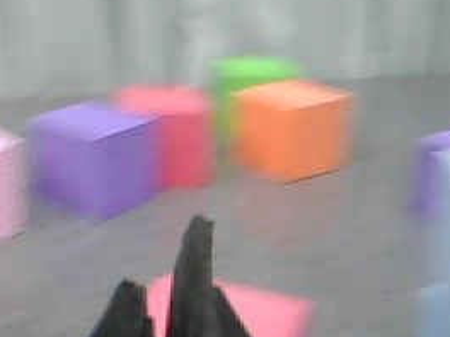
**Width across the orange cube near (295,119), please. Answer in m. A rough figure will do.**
0.09 metres wide.

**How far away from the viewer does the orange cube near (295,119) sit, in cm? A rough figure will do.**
About 62 centimetres from the camera.

